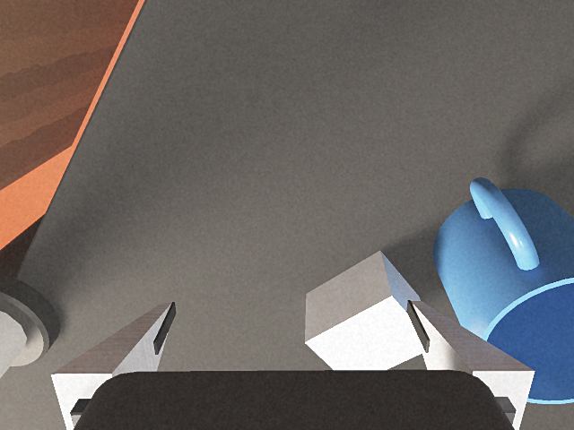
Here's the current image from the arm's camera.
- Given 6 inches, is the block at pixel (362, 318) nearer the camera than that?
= no
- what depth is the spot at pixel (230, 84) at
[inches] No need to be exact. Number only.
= 10
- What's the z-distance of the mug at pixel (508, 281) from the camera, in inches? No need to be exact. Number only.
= 8
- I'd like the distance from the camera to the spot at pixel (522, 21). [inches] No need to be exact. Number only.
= 8
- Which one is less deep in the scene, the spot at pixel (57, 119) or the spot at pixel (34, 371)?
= spot at pixel (34, 371)
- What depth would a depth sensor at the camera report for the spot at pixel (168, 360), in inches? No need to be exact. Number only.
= 14
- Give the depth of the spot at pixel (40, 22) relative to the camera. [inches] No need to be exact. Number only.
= 25
